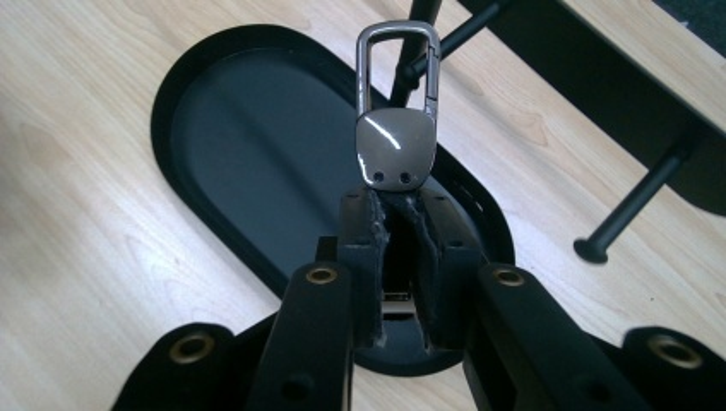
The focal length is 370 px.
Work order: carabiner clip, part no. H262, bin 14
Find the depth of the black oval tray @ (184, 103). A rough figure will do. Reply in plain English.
By my estimate, the black oval tray @ (184, 103) is 30 cm from the camera.
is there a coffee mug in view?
No, there's no mug in view.
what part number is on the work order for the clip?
H262
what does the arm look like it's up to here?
It seems to be picking up or placing a metal clip over a black tray.
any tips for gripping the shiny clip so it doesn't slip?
Grip the flat base firmly
